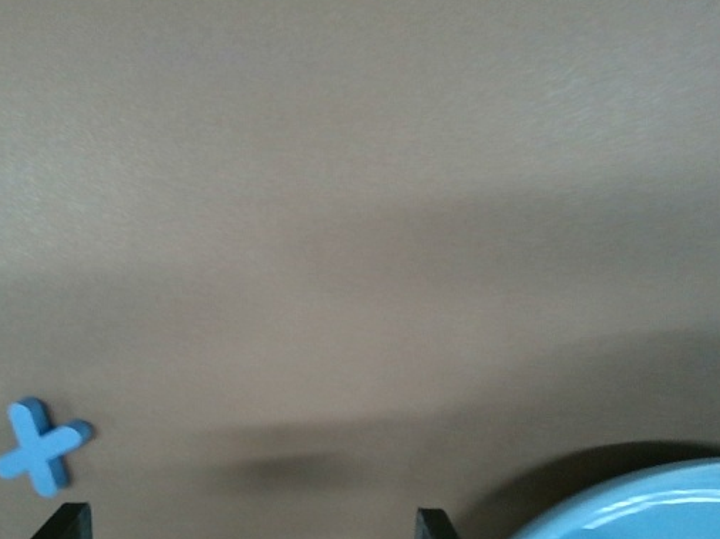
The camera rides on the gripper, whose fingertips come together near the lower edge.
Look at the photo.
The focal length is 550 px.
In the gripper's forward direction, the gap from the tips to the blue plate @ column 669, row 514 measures 0.029 m.
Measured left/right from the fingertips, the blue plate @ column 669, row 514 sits 0.145 m right.
